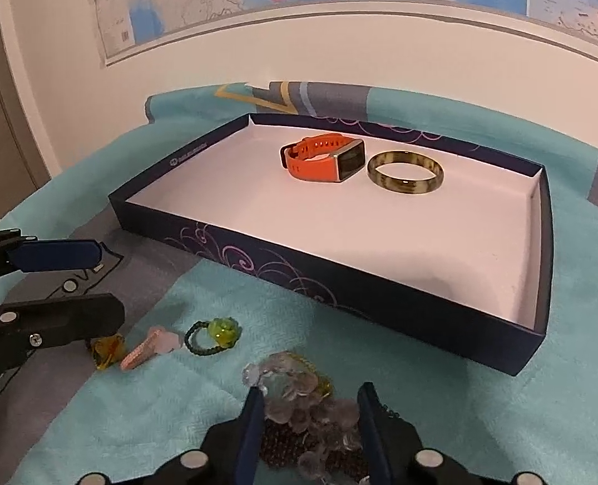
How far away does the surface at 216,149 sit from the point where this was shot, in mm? 331 millimetres
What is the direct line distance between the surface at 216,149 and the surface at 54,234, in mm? 190 millimetres
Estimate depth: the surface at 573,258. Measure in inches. 7 inches
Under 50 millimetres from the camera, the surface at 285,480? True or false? False
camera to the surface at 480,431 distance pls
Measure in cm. 11 centimetres
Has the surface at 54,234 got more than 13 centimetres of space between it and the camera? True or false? True
